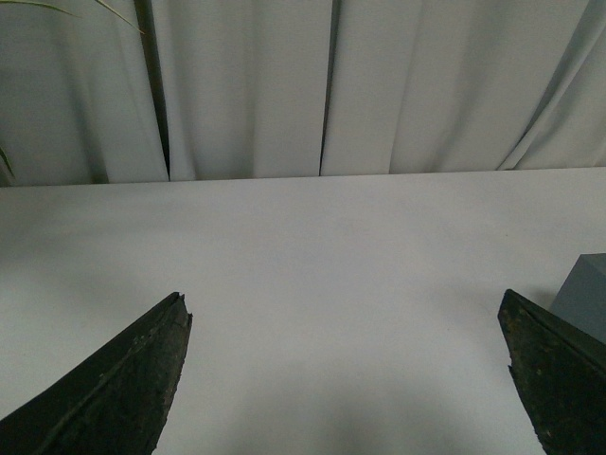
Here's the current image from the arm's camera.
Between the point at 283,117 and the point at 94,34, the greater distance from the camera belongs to the point at 283,117.
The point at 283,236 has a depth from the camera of 17.6 inches.
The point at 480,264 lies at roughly 16.4 inches from the camera.
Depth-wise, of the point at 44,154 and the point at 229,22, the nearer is the point at 229,22.
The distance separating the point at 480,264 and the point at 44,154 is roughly 22.2 inches.
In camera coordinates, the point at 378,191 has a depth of 21.5 inches.
